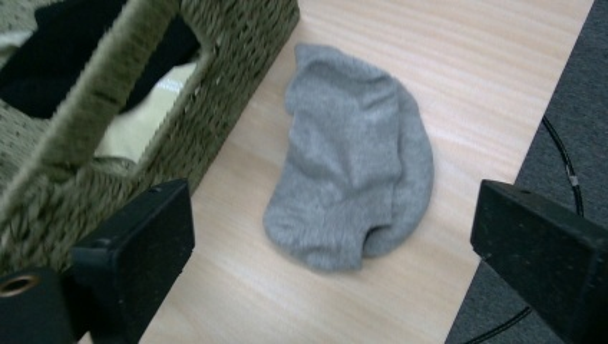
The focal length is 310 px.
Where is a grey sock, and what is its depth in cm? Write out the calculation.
Location: (354, 162)
Edges: (335, 270), (372, 65)
Span in the image = √((372 − 335)² + (270 − 65)²) = 208 px
True span ≈ 13.9 cm
Depth = focal length × true span ÷ span in the image = 310 × 13.9 ÷ 208 = 20.7 cm
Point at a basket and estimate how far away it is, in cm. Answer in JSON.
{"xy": [237, 86], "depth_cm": 21.1}
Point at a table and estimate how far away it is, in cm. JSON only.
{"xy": [459, 65], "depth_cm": 22.3}
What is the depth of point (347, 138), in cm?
20.9
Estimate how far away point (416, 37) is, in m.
0.231
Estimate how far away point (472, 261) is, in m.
0.196
